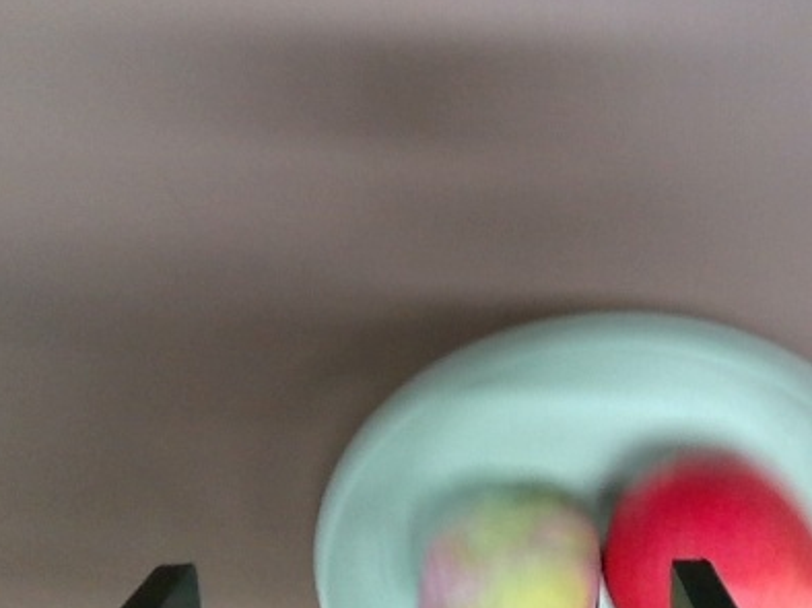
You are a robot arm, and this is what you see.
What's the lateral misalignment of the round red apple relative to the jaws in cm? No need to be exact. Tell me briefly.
Looks like 8 cm right.
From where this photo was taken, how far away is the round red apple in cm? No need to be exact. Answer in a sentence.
The round red apple sits about 26 cm away.
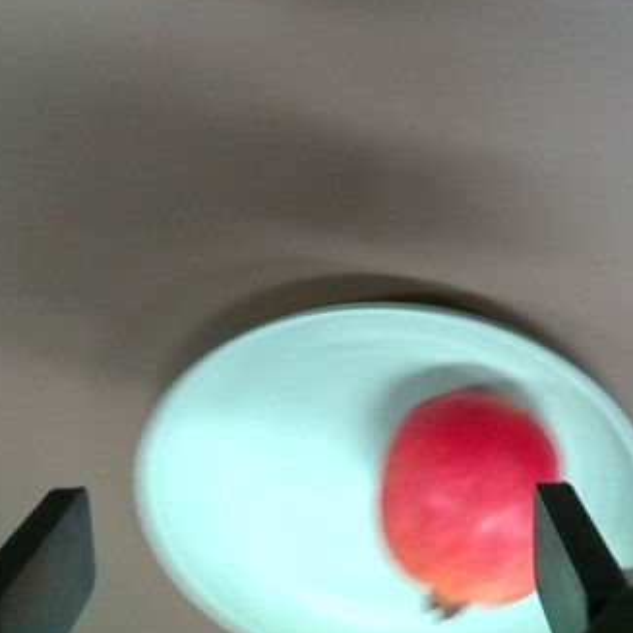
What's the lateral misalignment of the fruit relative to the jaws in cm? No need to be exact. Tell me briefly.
Looks like 5 cm right.
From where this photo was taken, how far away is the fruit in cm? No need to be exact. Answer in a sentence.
The fruit sits about 27 cm away.
